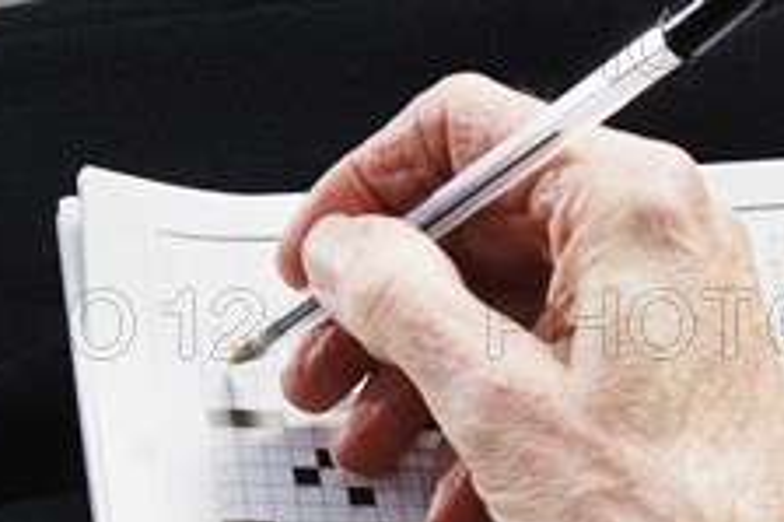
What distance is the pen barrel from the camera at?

88.9 centimeters.

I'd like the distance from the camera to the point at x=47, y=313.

93.6 centimeters.

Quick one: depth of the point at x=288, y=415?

90.9 centimeters.

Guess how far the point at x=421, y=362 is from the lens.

87.3 centimeters.

